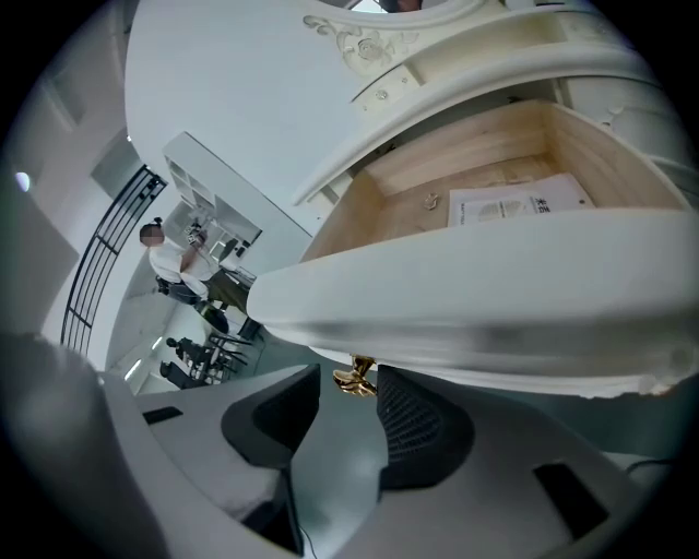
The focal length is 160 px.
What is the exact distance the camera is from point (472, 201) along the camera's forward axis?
0.515ft

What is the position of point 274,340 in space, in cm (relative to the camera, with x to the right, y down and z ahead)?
(-82.9, 65.2, 171.0)

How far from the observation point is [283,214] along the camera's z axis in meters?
1.326

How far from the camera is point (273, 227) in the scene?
50.50 inches

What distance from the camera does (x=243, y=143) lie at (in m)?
0.741

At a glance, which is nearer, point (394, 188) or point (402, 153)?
point (402, 153)

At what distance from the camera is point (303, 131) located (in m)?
0.581

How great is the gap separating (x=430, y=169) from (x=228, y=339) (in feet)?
8.778

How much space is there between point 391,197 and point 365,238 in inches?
4.80

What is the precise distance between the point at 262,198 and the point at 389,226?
1.370 metres

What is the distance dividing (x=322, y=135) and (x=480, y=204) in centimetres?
74.7

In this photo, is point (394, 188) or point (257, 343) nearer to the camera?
point (394, 188)

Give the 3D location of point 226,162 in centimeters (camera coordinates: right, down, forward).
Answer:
(-96.7, -95.8, 95.5)

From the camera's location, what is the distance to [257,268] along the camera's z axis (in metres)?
1.214

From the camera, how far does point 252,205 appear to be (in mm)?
1160

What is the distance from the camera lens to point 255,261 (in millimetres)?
1200

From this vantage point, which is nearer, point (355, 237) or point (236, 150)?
point (355, 237)

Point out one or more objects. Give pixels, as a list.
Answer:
- printed sheet [520,202]
- small gold handle [356,377]
